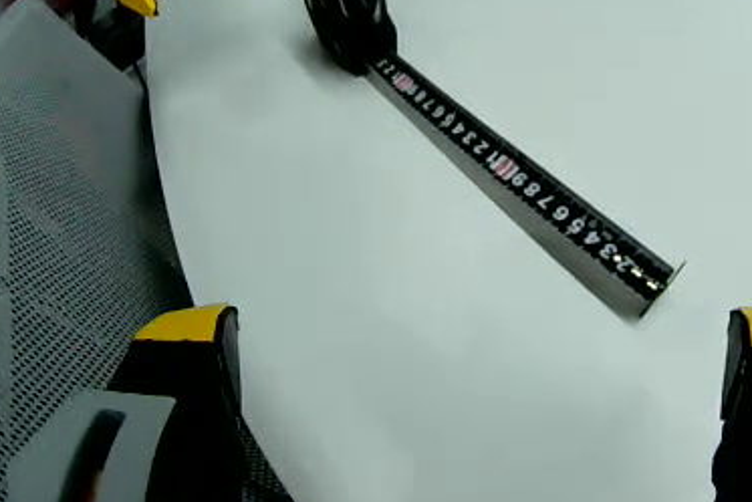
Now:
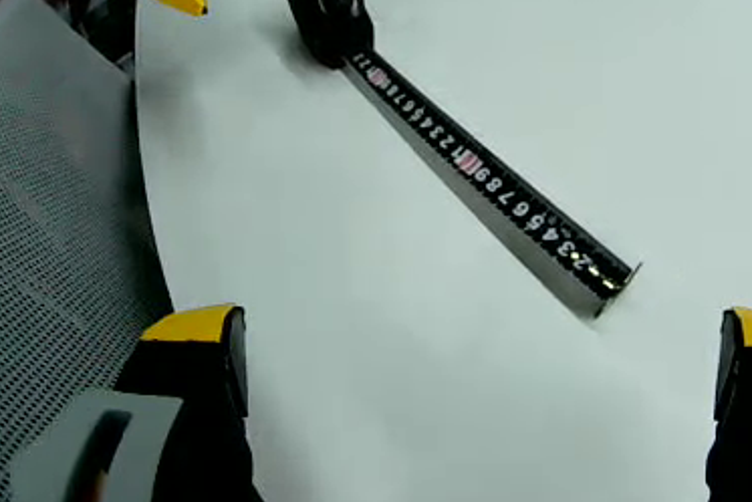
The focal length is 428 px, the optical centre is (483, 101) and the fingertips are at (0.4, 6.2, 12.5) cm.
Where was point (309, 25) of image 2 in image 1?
[329, 31]
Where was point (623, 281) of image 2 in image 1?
[666, 281]
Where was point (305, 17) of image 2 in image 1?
[324, 22]
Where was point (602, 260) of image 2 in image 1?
[644, 261]
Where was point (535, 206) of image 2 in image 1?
[574, 210]
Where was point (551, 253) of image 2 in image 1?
[594, 255]
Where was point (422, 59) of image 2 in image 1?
[447, 63]
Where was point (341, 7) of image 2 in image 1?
[364, 12]
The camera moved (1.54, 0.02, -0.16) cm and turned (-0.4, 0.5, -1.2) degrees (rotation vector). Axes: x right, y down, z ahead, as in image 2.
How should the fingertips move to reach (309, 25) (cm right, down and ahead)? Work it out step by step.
In image 1: (329, 31)
Lens distortion: too large to triangulate
Depth by eye: about 29.1 cm
Right of the camera: about -12.8 cm
Down from the camera: about -5.6 cm
Offset = (right, down, depth) - fingertips = (-12.8, -5.6, 29.1) - (0.4, 6.2, 12.5) = (-13.2, -11.8, 16.6) cm
Between the fingers? no
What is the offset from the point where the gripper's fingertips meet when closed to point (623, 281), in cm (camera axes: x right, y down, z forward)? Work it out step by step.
In image 1: (666, 281)
Lens distortion: too large to triangulate
Depth by eye: about 16.6 cm
Right of the camera: about 6.0 cm
Down from the camera: about 7.7 cm
Offset = (right, down, depth) - fingertips = (6.0, 7.7, 16.6) - (0.4, 6.2, 12.5) = (5.6, 1.5, 4.1) cm
Between the fingers? no
